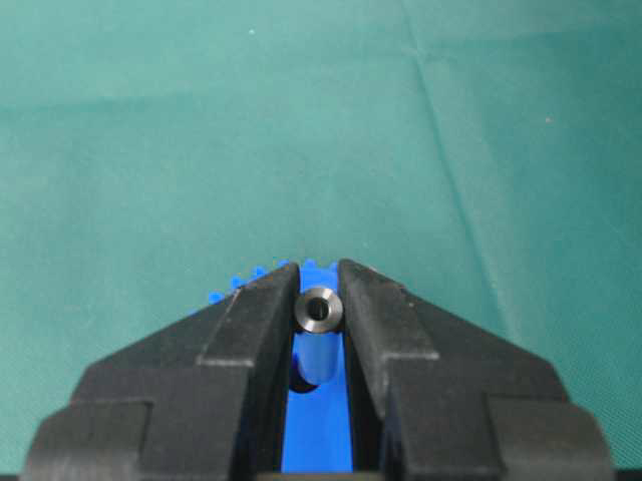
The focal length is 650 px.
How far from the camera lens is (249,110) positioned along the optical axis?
289 mm

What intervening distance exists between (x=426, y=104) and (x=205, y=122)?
98 millimetres

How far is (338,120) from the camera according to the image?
286mm

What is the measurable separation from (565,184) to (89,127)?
0.205 metres

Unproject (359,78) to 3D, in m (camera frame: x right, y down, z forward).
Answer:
(0.019, -0.078, 0.296)

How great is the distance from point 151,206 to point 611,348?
0.187 meters

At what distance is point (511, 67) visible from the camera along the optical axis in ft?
0.978

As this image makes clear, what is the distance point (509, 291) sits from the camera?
0.252 meters

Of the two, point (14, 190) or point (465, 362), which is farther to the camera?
point (14, 190)

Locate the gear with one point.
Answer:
(319,442)

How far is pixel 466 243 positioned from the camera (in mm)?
260

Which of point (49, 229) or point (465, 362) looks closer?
point (465, 362)

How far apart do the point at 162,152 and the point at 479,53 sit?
0.152 metres

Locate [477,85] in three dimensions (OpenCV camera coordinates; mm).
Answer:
(73, -74, 294)

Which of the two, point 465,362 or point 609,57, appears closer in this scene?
point 465,362

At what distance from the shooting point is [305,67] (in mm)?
299

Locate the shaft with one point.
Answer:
(319, 309)

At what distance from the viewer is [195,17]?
0.312 metres

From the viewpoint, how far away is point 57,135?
0.933 feet
